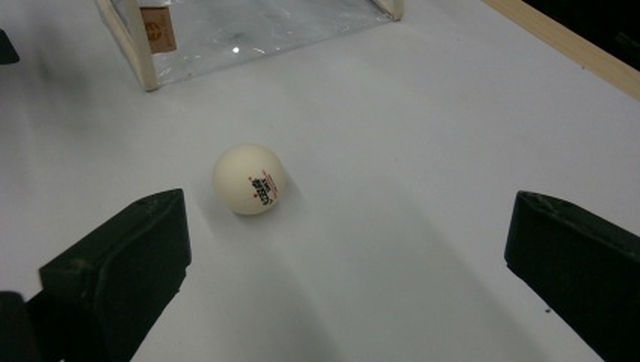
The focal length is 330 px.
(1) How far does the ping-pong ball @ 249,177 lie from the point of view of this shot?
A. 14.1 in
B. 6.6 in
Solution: B.
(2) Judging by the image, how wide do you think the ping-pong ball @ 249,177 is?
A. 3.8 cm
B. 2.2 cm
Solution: A.
